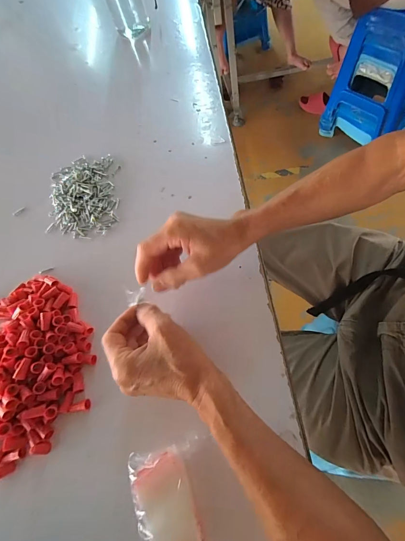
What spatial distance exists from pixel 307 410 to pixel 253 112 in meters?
1.674

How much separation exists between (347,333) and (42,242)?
497mm

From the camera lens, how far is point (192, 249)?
32.6 centimetres

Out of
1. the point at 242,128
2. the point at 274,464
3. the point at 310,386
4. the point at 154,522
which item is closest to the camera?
the point at 274,464

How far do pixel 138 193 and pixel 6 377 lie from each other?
30.1 centimetres

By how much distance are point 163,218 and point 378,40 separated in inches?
47.50

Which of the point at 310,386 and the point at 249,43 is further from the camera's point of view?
the point at 249,43

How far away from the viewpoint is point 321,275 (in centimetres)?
49.5

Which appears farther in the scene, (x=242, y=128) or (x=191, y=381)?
(x=242, y=128)

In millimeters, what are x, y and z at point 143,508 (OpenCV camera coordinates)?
(-51, 219, 311)

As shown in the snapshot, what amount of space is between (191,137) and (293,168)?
41.20 inches

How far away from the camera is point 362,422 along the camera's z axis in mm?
402

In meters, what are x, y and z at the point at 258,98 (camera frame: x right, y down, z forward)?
(0.349, -1.071, 1.621)

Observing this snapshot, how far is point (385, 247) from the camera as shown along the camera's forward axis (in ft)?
1.498

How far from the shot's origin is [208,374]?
0.290 metres

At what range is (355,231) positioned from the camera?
47.9 centimetres

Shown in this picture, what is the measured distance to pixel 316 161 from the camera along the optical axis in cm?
138.8

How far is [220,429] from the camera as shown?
0.276 meters

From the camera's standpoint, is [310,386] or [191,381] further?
[310,386]

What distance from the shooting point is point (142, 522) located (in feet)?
1.014

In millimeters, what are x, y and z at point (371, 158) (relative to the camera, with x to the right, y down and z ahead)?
(206, -139, 313)

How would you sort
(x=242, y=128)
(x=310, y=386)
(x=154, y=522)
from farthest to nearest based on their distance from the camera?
(x=242, y=128), (x=310, y=386), (x=154, y=522)

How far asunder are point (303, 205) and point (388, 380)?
10.17 inches
